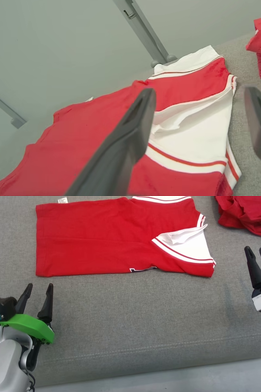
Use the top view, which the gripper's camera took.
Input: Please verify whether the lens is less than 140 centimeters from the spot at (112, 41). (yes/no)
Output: yes
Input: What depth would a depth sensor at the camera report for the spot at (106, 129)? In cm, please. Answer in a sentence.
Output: I'd estimate 39.4 centimeters.
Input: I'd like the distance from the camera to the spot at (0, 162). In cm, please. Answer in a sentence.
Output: The camera is 64.4 centimeters from the spot at (0, 162).
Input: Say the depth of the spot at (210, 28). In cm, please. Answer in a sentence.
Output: It's roughly 66.1 centimeters from the lens.
